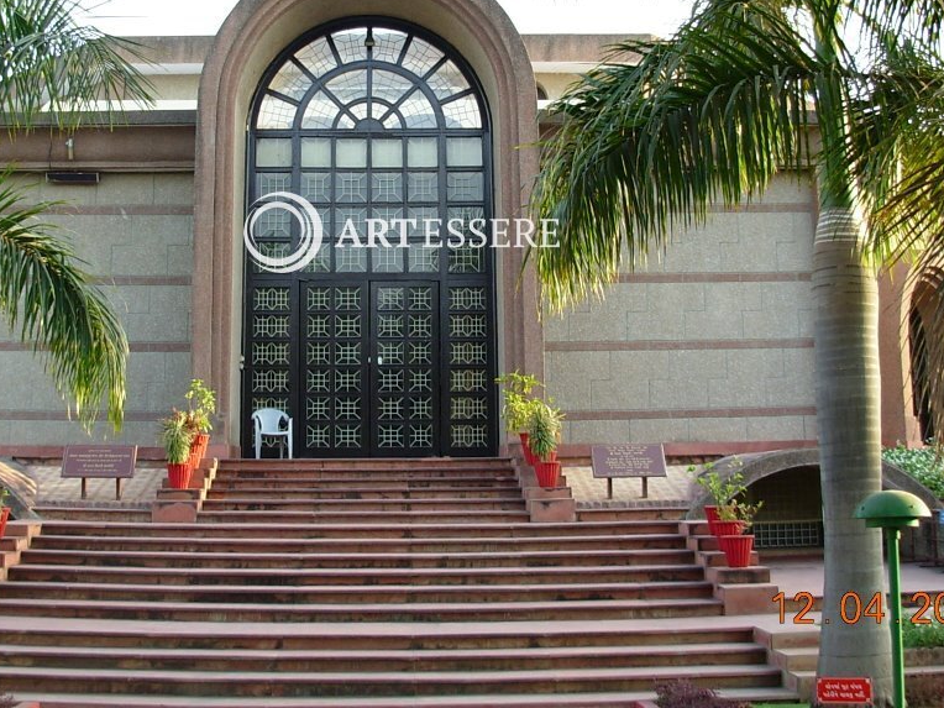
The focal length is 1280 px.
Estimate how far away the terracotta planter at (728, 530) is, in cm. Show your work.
Edge pixels: (713, 535), (747, 524)
Physical span: about 34.5 cm
Apparent span = sqrt((747 - 713)^2 + (535 - 524)^2) = 36 px
Depth = focal length * physical span / apparent span = 1280 * 34.5 / 36 = 1226.7 cm
